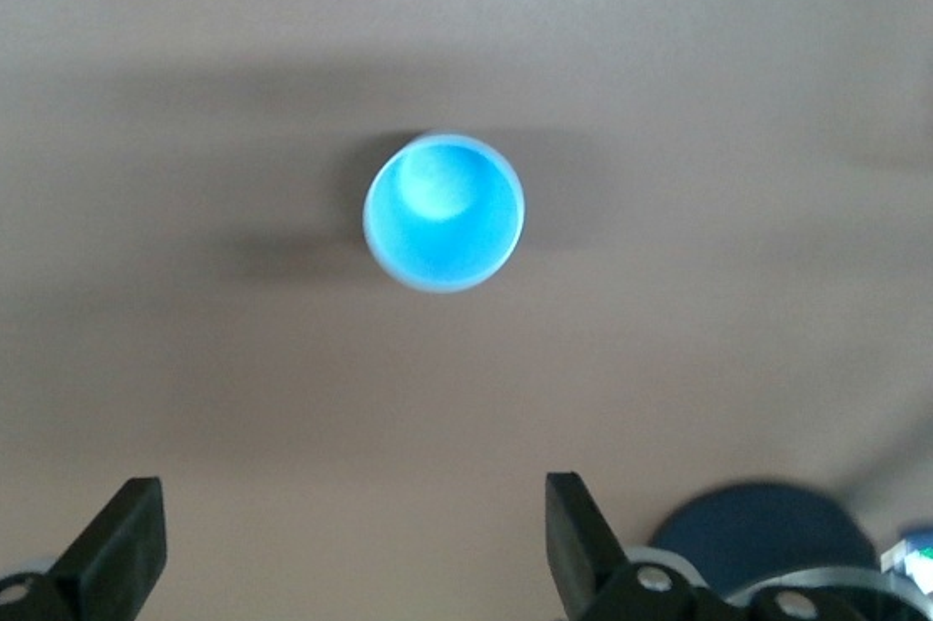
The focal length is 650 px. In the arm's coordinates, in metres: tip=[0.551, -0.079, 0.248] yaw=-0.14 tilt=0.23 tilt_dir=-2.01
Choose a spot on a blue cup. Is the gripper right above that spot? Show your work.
Blue cup: pixel (447, 208)
Going straight down, the gripper lands at: (403, 221)
Gap right in the image ≈ 0.026 m
Gap up in the image ≈ 0.004 m
Image right, in the arm's axes = (cos(yaw), sin(yaw)) = (cos(-0.14), sin(-0.14)) = (0.990, -0.140)
Image up, in the arm's axes = (-sin(yaw), cos(yaw)) = (0.140, 0.990)
Move = gap right * image right + gap up * image up = 0.026 * (0.990, -0.140) + 0.004 * (0.140, 0.990) = (0.026, 0.000) m
Target = tip + move = (0.551, -0.079) + (0.026, 0.000) = (0.577, -0.079) m
Length of the move = sqrt(0.026^2 + 0.000^2) = 0.026 m
Lined up (within 0.02 m)? 0.026 >= 0.02, so no
